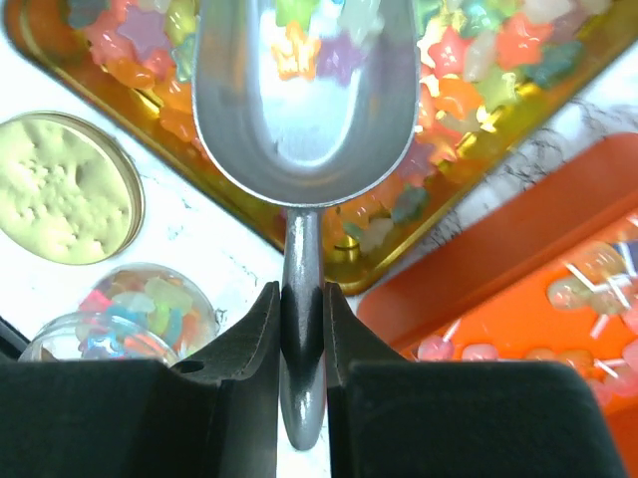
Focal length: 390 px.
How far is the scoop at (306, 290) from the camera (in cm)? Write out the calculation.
Real size ≈ 13.7 cm
Edge pixels: (306, 80), (306, 449)
Apparent size = 449 - 80 = 369 px
Distance = focal length · real size / apparent size = 390 · 13.7 / 369 = 14.5 cm
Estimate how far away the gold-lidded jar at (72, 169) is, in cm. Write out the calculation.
Real size ≈ 8.2 cm
Edge pixels: (72, 117), (72, 264)
Apparent size = 264 - 117 = 147 px
Distance = focal length · real size / apparent size = 390 · 8.2 / 147 = 21.8 cm
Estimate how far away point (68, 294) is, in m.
0.24
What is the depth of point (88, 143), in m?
0.19
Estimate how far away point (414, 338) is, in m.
0.18
